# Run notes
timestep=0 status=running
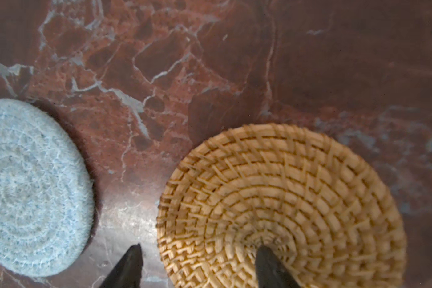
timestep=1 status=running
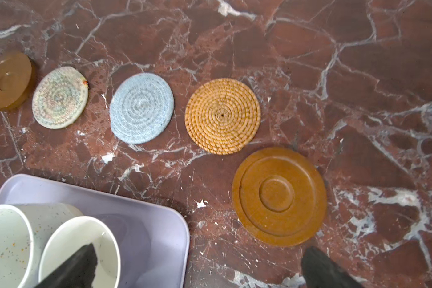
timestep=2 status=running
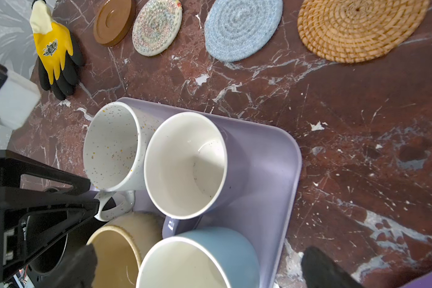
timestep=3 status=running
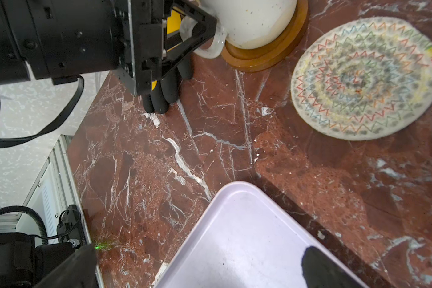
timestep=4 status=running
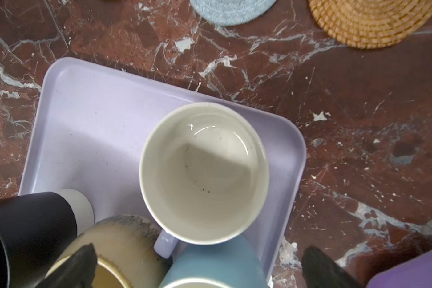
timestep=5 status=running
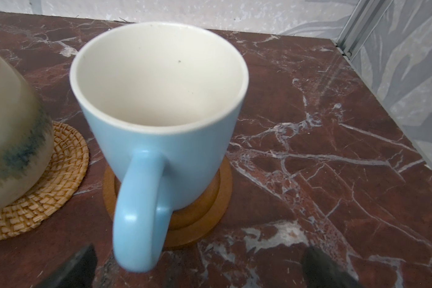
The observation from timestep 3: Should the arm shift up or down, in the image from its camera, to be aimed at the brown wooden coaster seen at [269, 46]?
up

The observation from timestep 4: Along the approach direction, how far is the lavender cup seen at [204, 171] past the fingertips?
about 0.122 m

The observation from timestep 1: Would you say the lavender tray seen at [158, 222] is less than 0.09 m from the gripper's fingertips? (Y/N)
N

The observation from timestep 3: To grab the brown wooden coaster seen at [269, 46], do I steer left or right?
right

